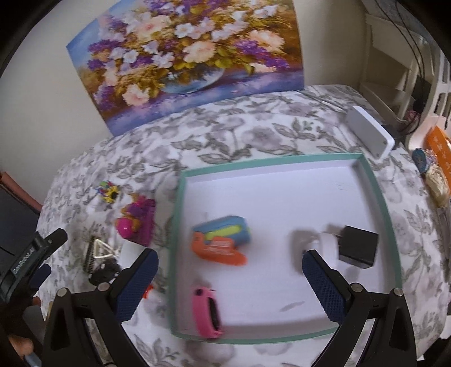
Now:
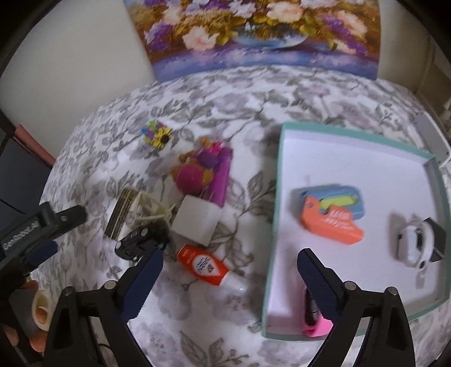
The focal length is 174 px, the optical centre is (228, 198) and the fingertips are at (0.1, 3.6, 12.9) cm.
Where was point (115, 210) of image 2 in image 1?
[88, 251]
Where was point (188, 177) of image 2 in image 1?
[122, 226]
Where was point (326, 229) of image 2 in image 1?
[209, 255]
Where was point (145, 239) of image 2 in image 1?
[105, 271]
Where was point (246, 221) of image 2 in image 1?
[164, 253]
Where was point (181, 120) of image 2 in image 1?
[124, 177]
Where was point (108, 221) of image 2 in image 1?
[85, 260]
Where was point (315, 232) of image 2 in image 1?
[205, 258]
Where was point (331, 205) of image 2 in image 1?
[216, 236]
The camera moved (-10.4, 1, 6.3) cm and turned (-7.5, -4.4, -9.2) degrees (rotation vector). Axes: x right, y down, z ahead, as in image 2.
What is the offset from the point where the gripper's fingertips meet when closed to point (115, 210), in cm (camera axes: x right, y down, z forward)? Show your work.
In image 1: (88, 251)
Lens distortion: too large to triangulate
Depth ~ 21.1 cm
Right of the camera ~ -16.2 cm
Down from the camera ~ 1.6 cm
Offset = (right, down, depth) - fingertips = (-16.2, 1.6, 21.1) - (0.1, 3.6, 12.9) = (-16.3, -2.0, 8.2) cm
Between the fingers? no
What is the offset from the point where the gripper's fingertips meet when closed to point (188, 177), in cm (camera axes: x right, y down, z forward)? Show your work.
In image 1: (122, 226)
Lens distortion: too large to triangulate
Depth ~ 18.2 cm
Right of the camera ~ -4.3 cm
Down from the camera ~ -2.3 cm
Offset = (right, down, depth) - fingertips = (-4.3, -2.3, 18.2) - (0.1, 3.6, 12.9) = (-4.4, -5.9, 5.3) cm
Between the fingers? no
